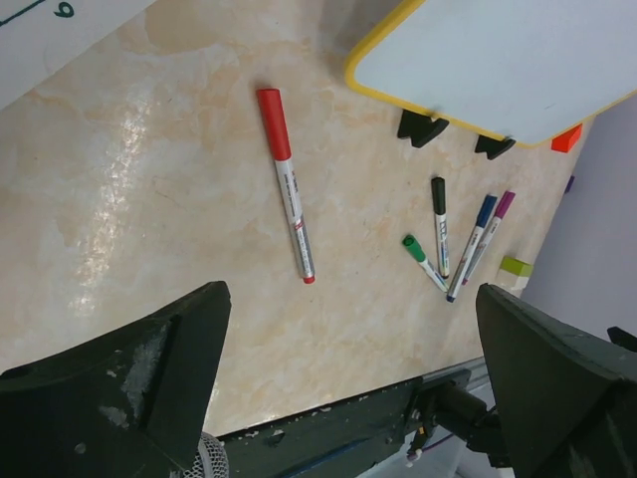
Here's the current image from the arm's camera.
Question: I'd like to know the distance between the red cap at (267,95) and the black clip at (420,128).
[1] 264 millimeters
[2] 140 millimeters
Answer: 2

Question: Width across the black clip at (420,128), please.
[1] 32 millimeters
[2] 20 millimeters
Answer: 1

